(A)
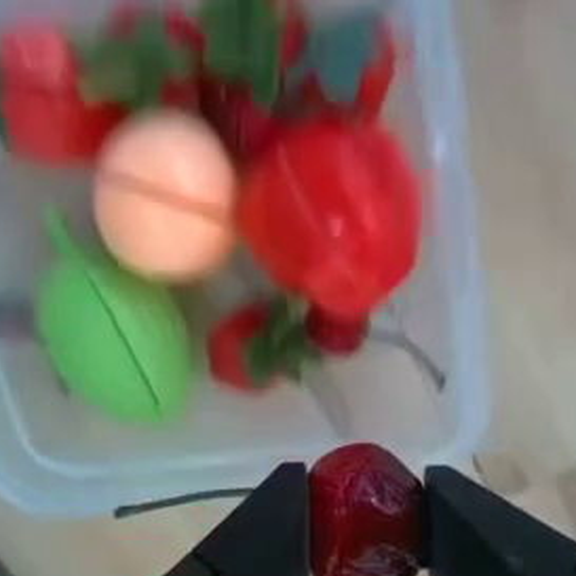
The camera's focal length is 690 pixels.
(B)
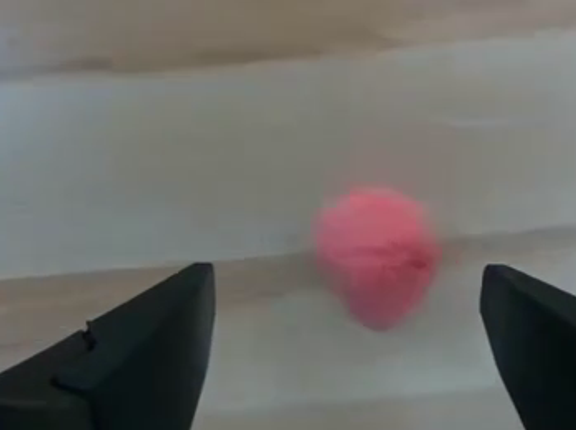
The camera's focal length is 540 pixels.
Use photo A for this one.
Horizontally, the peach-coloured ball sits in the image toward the left.
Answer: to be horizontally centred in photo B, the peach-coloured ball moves left.
